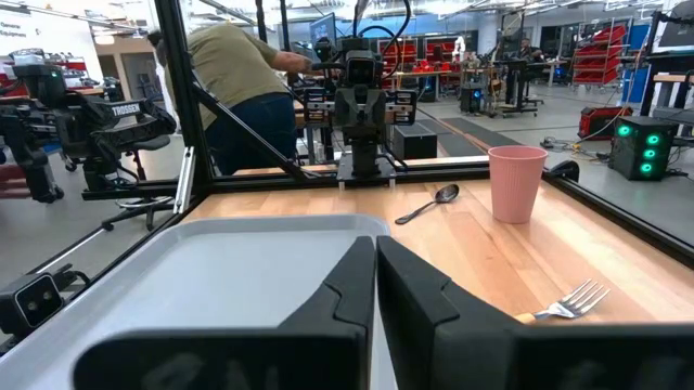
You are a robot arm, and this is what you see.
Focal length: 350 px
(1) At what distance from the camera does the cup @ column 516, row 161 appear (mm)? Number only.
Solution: 505
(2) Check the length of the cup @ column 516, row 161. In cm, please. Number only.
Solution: 12.3
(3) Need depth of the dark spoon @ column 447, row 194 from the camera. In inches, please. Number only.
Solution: 26.2
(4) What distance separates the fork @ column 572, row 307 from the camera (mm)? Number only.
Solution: 352
